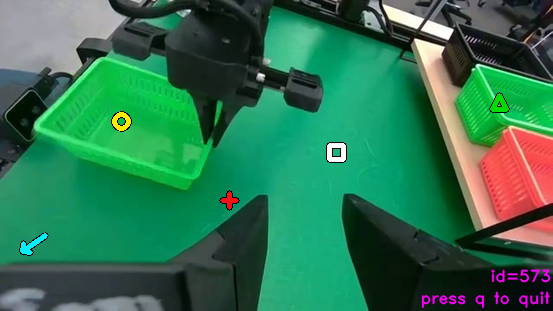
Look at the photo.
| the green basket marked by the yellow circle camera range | 340 mm |
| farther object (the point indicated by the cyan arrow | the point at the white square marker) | the point at the white square marker |
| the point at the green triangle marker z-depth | 455 mm |
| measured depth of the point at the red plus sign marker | 322 mm |
